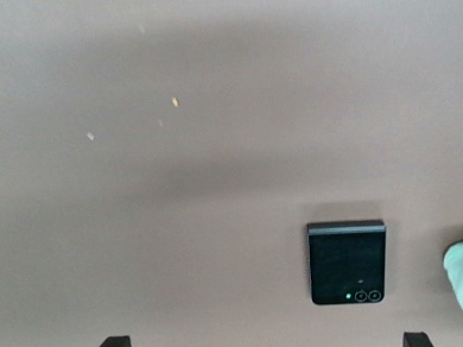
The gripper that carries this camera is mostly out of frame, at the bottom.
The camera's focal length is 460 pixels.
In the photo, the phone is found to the right of the gripper.
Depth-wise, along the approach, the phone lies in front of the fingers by 25.7 cm.
